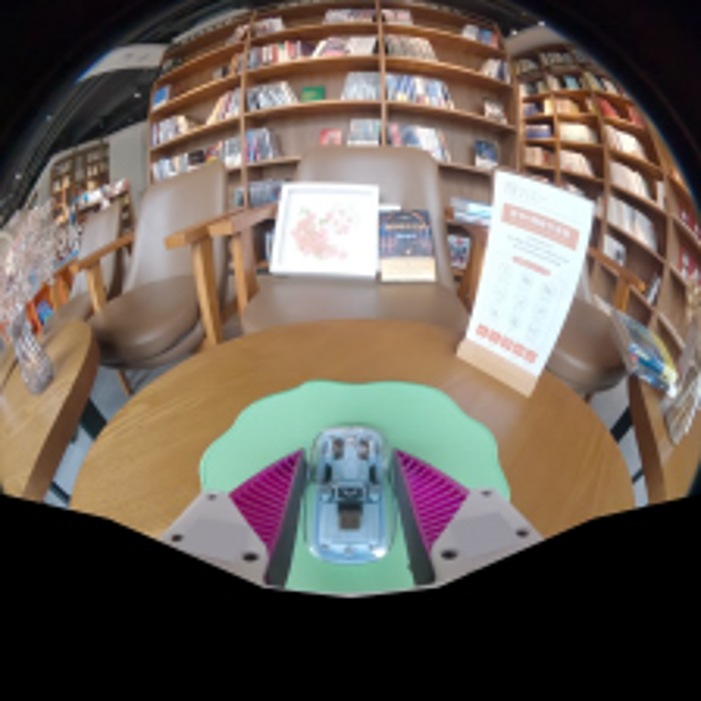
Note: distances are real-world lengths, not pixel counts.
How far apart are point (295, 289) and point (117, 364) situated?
555 mm

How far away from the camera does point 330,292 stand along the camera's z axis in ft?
2.19

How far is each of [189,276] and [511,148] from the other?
2.04 meters

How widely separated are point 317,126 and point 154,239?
55.89 inches

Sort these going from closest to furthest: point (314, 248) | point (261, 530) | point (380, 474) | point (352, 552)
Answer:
point (261, 530) → point (352, 552) → point (380, 474) → point (314, 248)

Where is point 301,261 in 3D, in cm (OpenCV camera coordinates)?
(-13.9, -25.2, 75.0)

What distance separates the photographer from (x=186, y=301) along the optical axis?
26.04 inches

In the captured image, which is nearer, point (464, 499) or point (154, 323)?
point (464, 499)

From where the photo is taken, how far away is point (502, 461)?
201 mm

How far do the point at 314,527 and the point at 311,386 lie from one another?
0.15 metres

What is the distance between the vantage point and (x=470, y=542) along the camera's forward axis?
0.07m

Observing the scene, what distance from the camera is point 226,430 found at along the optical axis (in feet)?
0.75

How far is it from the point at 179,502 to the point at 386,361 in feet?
0.84

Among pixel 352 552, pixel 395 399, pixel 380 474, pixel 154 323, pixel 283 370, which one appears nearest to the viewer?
pixel 352 552

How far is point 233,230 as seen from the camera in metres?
0.53

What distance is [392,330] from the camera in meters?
0.36

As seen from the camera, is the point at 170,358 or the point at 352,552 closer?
the point at 352,552

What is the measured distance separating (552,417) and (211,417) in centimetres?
35.9

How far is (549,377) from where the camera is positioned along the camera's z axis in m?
0.28

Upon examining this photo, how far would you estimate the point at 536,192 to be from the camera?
0.578 ft

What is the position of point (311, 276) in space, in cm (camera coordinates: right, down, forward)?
(-11.0, -20.3, 74.7)

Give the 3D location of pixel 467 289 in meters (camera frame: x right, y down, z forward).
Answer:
(0.369, -0.189, 0.796)

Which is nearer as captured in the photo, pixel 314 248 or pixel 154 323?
pixel 154 323
